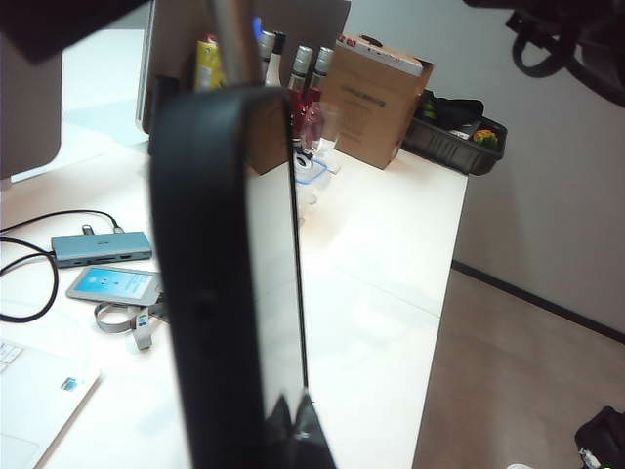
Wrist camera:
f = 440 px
**Question:** How far does the cardboard box located at (376, 103) lie from the point of view of this shot? Answer in a sentence.
**Answer:** Its depth is about 1.20 m.

**Question:** From where the camera is, is the blue-grey hub located at (103, 247) the more distant one compared to point (516, 368)?
**Answer:** Nope.

**Question:** Looking at this photo, is point (327, 149) or point (347, 70) farther from where the picture was taken? Answer in a sentence.
**Answer:** It's point (347, 70).

**Question:** If I'm looking through this camera, how far away is point (611, 77)? Answer in a sentence.
**Answer:** Its depth is about 0.26 m.

**Question:** What's the depth to point (592, 354)? Tell me briefly.
**Answer:** 2.18 m.

**Question:** Can you tell me which is farther away, point (33, 393) or point (124, 30)? Answer in a sentence.
**Answer:** That's point (124, 30).

**Question:** How much is the distance from the cardboard box located at (376, 103) to the blue-grey hub located at (103, 247)? Tell me briefly.
**Answer:** approx 0.83 m

